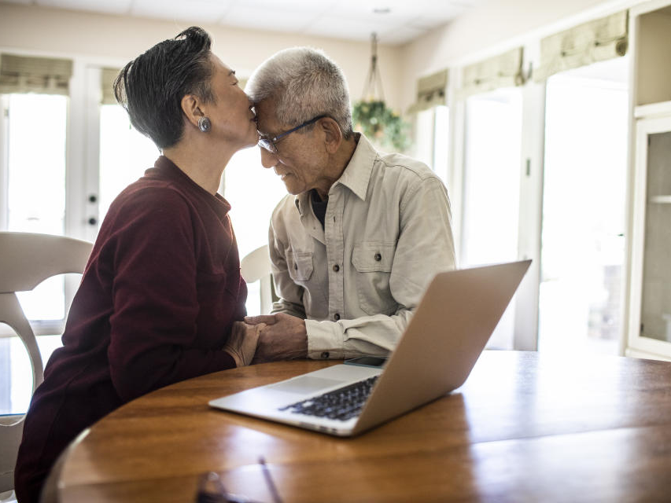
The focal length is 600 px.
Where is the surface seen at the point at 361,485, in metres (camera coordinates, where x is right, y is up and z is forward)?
(0.03, -0.24, 0.62)

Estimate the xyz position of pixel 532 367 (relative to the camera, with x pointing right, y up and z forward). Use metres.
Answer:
(0.39, -0.23, 1.18)

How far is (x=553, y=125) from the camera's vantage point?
13.1ft

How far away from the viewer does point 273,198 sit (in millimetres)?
5659

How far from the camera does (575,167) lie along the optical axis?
3.88 metres

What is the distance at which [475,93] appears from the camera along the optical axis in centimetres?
468

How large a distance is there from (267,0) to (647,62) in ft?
9.20

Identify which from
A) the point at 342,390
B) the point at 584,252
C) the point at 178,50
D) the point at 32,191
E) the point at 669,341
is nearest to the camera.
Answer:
the point at 342,390

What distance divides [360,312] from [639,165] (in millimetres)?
2213

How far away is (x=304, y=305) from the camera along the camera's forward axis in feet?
5.87

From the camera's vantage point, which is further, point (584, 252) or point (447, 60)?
point (447, 60)

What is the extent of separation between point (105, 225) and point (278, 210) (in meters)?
0.73

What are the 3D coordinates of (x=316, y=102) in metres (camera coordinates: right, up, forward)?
(-0.05, 0.38, 1.55)

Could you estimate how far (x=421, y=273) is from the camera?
1.45 meters

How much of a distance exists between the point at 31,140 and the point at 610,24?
442cm

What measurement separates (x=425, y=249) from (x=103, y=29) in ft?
15.1

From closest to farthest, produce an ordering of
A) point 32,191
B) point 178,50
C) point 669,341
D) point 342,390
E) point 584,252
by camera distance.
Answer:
1. point 342,390
2. point 178,50
3. point 669,341
4. point 584,252
5. point 32,191

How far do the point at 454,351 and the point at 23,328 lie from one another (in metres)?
1.03

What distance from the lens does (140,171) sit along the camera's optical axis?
17.3 ft

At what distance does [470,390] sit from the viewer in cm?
101

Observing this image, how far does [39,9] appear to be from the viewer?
194 inches

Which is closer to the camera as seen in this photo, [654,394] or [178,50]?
[654,394]

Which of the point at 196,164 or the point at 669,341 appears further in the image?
the point at 669,341
